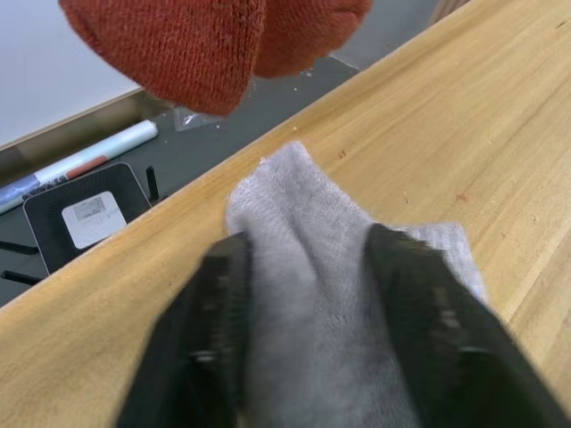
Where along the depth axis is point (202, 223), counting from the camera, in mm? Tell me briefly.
The depth of point (202, 223) is 105 mm.
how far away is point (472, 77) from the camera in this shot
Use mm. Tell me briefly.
Point (472, 77) lies at roughly 153 mm from the camera.
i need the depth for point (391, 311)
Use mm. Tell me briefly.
In this image, the depth of point (391, 311) is roughly 81 mm.
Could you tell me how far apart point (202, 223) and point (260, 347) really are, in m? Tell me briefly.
In the real scene, point (202, 223) and point (260, 347) are separated by 0.041 m, point to point.
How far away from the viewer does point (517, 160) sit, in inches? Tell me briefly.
In this image, the depth of point (517, 160) is roughly 5.3 in.
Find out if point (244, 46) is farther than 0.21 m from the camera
no
